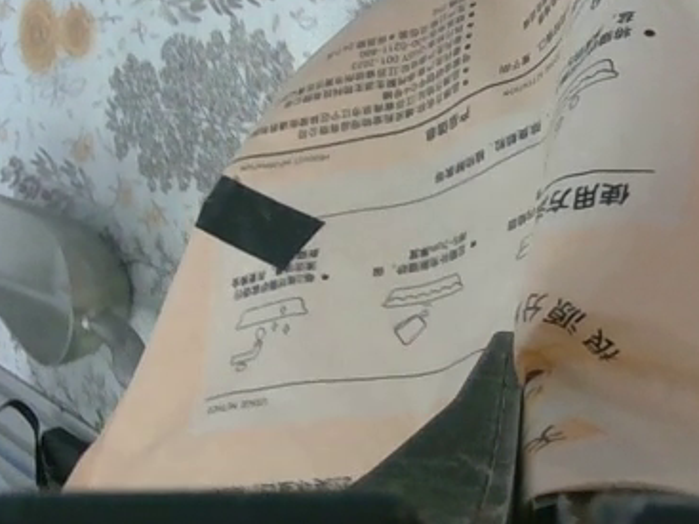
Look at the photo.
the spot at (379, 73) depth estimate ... 26 centimeters
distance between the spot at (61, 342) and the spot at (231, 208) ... 25 centimeters
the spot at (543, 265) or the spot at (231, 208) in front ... The spot at (543, 265)
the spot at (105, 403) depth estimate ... 53 centimeters
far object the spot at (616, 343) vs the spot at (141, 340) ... The spot at (141, 340)
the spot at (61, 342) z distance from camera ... 48 centimeters
